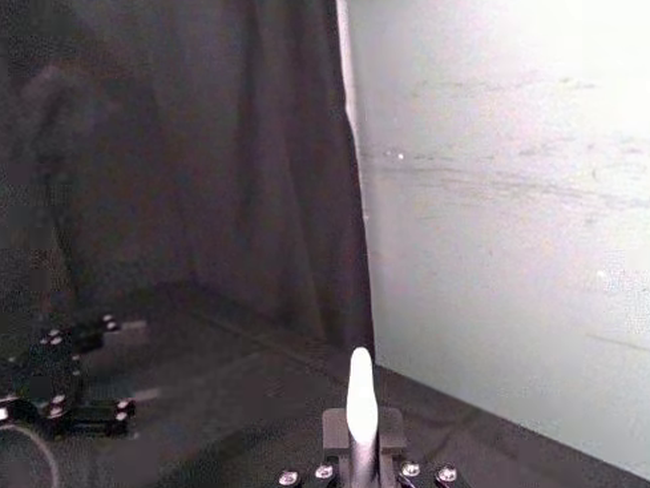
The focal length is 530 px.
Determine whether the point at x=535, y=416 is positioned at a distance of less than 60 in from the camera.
Yes.
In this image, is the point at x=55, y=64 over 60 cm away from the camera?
Yes.
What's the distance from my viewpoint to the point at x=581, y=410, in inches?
Its depth is about 29.6 in.
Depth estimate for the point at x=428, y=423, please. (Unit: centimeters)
46.9 cm, roughly.
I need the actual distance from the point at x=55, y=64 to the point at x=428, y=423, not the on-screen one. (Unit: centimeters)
They're about 68.0 cm apart.
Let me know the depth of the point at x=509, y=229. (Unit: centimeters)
About 75.3 cm from the camera.
